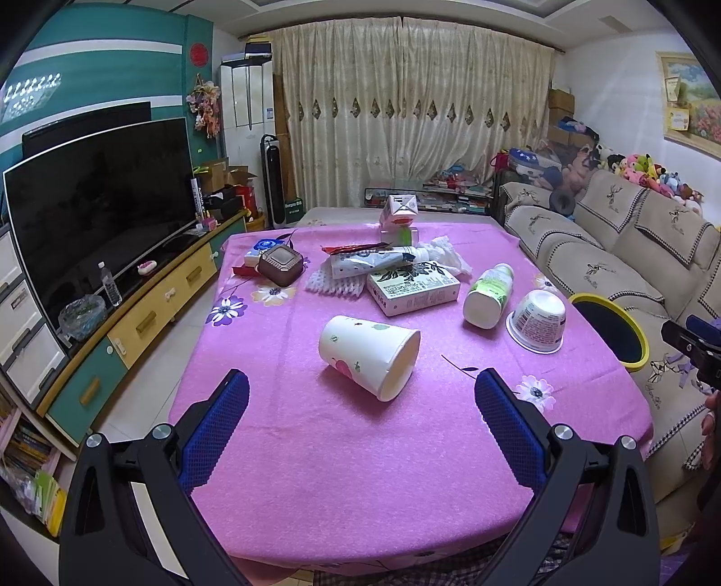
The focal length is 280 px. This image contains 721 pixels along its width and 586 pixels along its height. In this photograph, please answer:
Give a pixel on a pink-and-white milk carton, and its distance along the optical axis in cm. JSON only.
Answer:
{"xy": [399, 212], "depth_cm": 50.1}

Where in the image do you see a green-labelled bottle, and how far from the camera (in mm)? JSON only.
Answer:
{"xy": [489, 295], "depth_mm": 343}

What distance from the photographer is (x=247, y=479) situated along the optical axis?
0.688 ft

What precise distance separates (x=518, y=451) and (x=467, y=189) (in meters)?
2.877

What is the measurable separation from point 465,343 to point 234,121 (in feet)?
8.955

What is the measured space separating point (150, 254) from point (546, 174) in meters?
3.183

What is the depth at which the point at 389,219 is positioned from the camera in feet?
1.698

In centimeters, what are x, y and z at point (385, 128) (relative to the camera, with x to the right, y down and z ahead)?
(28.3, -179.3, 254.7)

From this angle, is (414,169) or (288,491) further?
(414,169)

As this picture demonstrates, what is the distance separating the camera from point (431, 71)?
2052 millimetres

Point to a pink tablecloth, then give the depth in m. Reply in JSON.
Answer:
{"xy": [343, 451], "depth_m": 0.241}

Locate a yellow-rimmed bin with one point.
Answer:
(613,331)

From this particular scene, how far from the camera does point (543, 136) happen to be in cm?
207.8

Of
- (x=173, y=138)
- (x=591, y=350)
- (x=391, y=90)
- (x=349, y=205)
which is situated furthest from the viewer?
(x=349, y=205)

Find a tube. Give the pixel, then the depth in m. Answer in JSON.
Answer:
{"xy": [374, 264], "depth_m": 0.429}

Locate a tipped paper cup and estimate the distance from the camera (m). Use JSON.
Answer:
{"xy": [367, 356], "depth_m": 0.269}

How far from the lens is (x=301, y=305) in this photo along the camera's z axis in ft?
1.402

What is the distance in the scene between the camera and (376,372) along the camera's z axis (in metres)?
0.260

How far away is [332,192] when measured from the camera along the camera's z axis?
2.940 m

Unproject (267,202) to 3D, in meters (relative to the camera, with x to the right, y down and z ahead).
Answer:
(-0.882, -0.924, 2.490)

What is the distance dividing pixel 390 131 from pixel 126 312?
2844 mm

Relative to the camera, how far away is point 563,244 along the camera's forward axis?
1269 millimetres

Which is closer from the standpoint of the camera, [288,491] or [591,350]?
[288,491]
